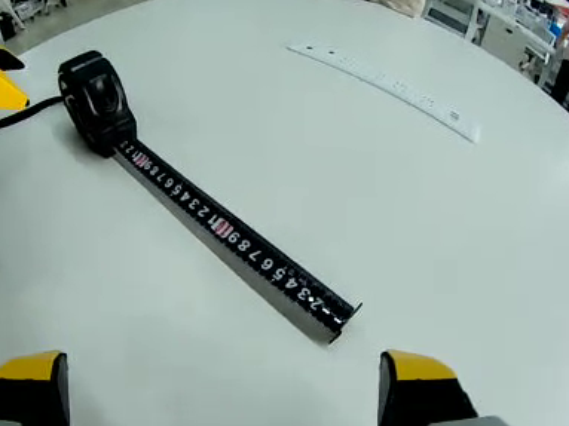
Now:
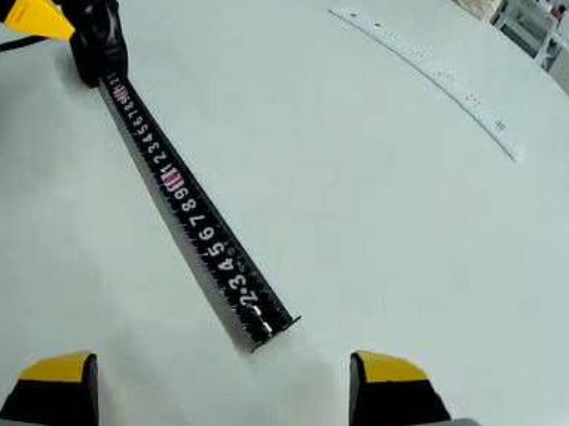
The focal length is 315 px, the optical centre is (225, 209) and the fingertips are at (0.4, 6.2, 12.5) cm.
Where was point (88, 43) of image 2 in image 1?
[99, 116]
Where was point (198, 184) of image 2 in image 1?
[247, 226]
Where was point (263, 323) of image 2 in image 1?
[333, 318]
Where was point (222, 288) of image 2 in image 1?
[295, 301]
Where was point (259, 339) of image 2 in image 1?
[336, 330]
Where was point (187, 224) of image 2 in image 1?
[249, 261]
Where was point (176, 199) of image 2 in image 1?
[231, 243]
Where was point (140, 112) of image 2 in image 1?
[168, 174]
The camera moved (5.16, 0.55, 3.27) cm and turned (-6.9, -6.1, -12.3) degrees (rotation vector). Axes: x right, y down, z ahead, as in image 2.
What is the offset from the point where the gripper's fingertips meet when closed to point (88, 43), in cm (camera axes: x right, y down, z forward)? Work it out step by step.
In image 1: (99, 116)
Lens distortion: too large to triangulate
Depth ≈ 20.8 cm
Right of the camera ≈ -10.9 cm
Down from the camera ≈ -13.2 cm
From the fingertips = (right, down, depth) − fingertips = (-10.9, -13.2, 20.8) − (0.4, 6.2, 12.5) = (-11.3, -19.4, 8.3) cm
Between the fingers? no
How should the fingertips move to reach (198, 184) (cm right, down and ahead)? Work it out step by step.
In image 1: (247, 226)
Lens distortion: small
With the camera's turn undone = (247, 226) rotated by (6.9, 6.1, 12.3) degrees = (281, 196)
Shift in x = 281 − 198 = 83 px
Pixels from centre = 281 − 225 = 56 px
Depth = (focal length × move right − pixels from centre × move ahead) ÷ shift = (315 × 5.16 − 56 × 3.27) ÷ 83 = (1625.4 − 183.12) ÷ 83 = 1442.28 ÷ 83 = 17.4 cm
Right of the camera = (x − centre x) × depth ÷ focal length = (198 − 225) × 17.4 ÷ 315 = -1.5 cm
Down from the camera = (y − centre y) × depth ÷ focal length = (184 − 209) × 17.4 ÷ 315 = -1.4 cm
From the fingertips = (right, down, depth) − fingertips = (-1.5, -1.4, 17.4) − (0.4, 6.2, 12.5) = (-1.9, -7.6, 4.9) cm
Between the fingers? no
